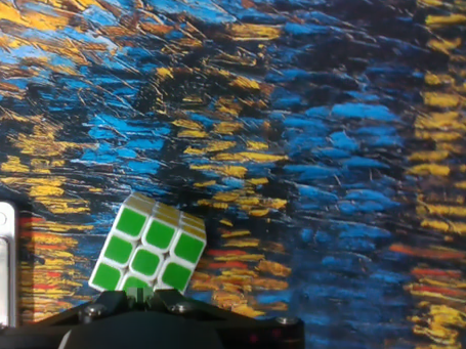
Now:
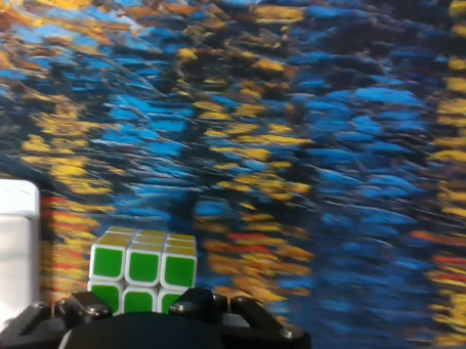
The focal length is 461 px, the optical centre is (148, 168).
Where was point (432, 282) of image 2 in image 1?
[410, 294]
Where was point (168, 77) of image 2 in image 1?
[146, 96]
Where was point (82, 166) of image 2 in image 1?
[61, 186]
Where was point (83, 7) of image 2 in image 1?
[59, 27]
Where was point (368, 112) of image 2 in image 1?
[345, 127]
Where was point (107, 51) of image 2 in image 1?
[84, 71]
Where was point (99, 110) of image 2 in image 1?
[78, 129]
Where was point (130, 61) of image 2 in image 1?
[107, 81]
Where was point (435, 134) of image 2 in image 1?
[412, 149]
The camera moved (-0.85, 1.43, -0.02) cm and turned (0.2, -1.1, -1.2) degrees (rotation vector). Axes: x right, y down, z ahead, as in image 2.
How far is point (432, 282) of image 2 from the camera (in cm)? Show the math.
Same point in image 1: (410, 294)
Lens distortion: small
With the camera's turn undone = (410, 294) rotated by (-0.2, 1.1, 1.2) degrees = (419, 303)
Parallax in y = 303 - 282 = 21 px
Pixels from centre = 303 - 168 = 135 px
Depth = (focal length · move down - pixels from centre · move ahead) / parallax = (461 · 1.43 - 135 · (-0.02)) / 21 = (659.23 - (-2.7)) / 21 = 661.93 / 21 = 31.5 cm
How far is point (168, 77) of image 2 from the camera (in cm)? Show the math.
Same point in image 1: (146, 96)
Lens distortion: small
With the camera's turn undone = (146, 96) rotated by (-0.2, 1.1, 1.2) degrees = (156, 98)
Parallax in y = 98 - 77 = 21 px
Pixels from centre = 98 - 168 = -70 px
Depth = (focal length · move down - pixels from centre · move ahead) / parallax = (461 · 1.43 - (-70) · (-0.02)) / 21 = (659.23 - 1.4) / 21 = 657.83 / 21 = 31.3 cm
